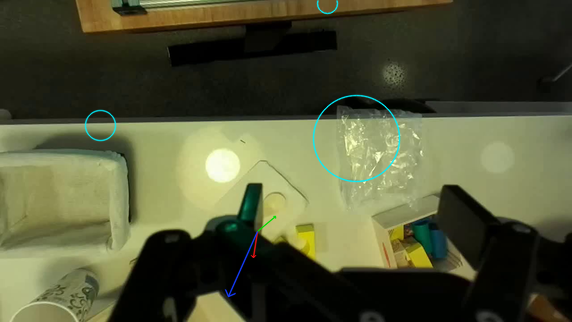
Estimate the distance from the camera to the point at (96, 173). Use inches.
It's 19.9 inches away.
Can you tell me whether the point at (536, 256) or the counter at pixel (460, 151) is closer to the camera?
Closer: the point at (536, 256)
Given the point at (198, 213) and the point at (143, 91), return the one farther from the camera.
The point at (143, 91), by depth.
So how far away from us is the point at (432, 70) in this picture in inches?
Estimated at 57.0 inches.
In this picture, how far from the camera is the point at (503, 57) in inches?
Its depth is about 58.3 inches.
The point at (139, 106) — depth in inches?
Roughly 51.1 inches from the viewpoint.
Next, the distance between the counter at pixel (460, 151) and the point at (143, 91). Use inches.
I'd say 45.0 inches.
